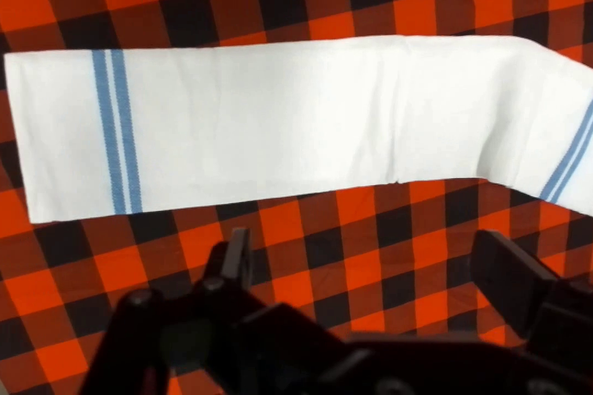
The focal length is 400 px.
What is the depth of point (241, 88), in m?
0.36
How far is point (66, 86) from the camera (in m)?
0.32
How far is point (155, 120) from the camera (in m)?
0.35
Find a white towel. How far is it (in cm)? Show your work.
Location: (160, 129)
Edges: (319, 41), (321, 191)
Size in the image = sqrt((321 - 319)^2 + (191 - 41)^2) = 150 px
Actual size: about 13.9 cm
Depth = focal length * actual size / size in the image = 400 * 13.9 / 150 = 37.1 cm
